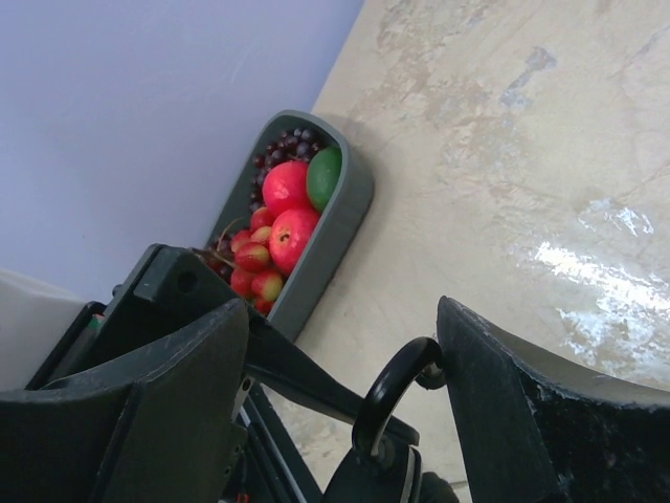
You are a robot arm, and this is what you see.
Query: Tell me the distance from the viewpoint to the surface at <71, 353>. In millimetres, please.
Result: Estimated at 129 millimetres.
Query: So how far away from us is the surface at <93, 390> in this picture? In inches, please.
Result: It's about 3 inches away.
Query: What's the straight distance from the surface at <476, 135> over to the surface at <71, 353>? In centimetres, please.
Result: About 37 centimetres apart.
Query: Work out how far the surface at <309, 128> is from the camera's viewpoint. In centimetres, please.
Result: Roughly 54 centimetres.
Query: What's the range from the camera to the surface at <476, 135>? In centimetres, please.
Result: Roughly 39 centimetres.
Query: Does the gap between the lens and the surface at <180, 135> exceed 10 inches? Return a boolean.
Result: True
